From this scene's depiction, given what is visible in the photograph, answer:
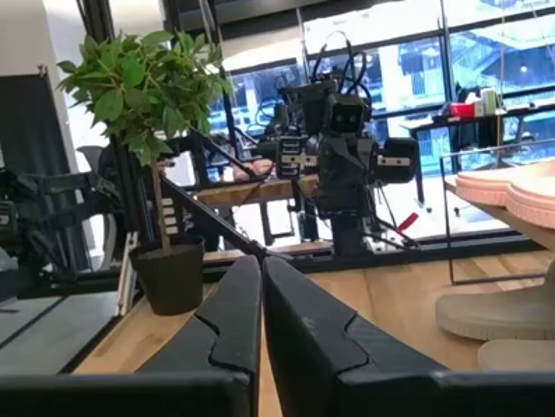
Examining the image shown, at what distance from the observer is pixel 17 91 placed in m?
3.233

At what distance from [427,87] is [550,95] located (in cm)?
97.3

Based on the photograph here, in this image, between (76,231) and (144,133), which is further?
(76,231)

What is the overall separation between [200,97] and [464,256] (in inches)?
18.84

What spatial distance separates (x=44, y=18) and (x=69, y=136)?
0.885 meters

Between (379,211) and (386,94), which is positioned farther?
(386,94)

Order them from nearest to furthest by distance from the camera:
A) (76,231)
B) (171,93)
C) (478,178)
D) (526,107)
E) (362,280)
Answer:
1. (478,178)
2. (171,93)
3. (362,280)
4. (76,231)
5. (526,107)

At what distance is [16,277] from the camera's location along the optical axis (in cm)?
83.9

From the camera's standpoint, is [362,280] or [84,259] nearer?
[362,280]

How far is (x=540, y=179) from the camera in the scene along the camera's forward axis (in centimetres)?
40.0

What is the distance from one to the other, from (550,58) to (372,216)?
397.0 cm

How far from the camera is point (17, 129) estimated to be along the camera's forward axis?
3.264m

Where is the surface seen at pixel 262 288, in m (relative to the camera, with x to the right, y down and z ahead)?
(-0.003, 0.015, 0.087)

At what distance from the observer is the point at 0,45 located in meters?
3.179

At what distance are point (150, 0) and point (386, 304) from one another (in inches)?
143.07

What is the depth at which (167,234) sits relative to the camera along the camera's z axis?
28.73 inches

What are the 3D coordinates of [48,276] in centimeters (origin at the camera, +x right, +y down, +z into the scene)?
(-44.9, 13.3, 84.4)

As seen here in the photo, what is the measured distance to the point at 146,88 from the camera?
586 mm

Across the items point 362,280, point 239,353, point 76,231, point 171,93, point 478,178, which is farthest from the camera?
point 76,231

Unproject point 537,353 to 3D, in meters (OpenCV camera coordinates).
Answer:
(0.231, 0.129, 0.433)

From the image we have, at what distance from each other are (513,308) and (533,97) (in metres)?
4.057

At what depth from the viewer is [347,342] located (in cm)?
6.8

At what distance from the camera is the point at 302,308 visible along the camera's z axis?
0.261 ft
